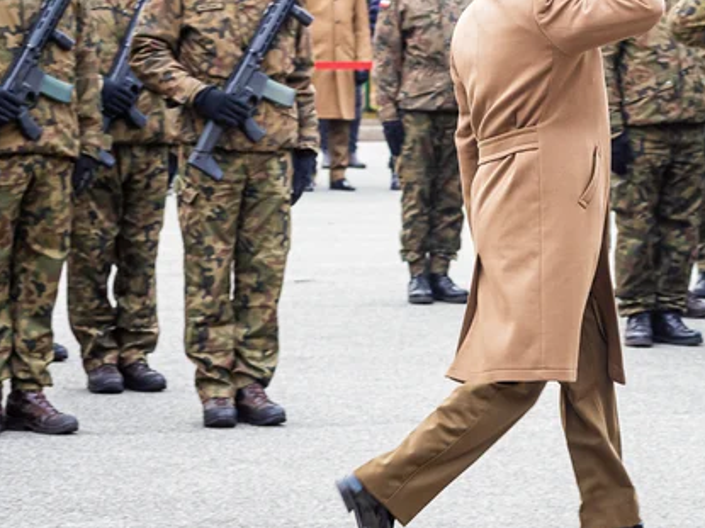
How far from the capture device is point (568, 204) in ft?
21.1

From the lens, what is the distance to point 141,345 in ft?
33.3

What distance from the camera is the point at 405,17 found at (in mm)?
13722

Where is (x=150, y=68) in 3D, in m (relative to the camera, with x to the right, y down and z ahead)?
(-0.82, -0.80, 8.97)

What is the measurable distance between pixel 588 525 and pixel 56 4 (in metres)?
3.40

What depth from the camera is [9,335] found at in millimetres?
8786

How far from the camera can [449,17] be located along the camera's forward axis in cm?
1365

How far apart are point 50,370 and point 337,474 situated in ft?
7.32

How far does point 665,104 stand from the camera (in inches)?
449

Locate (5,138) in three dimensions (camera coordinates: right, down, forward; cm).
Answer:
(-135, -49, 866)

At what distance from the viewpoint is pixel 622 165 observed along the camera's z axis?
11.3 meters

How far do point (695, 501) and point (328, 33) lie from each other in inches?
513

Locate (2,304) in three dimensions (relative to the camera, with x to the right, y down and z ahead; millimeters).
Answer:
(-1373, 158, 8728)

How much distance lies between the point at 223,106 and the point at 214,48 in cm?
42

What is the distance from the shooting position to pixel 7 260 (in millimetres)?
8721

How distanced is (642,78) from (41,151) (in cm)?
390

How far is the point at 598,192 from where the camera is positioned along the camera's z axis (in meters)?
6.52
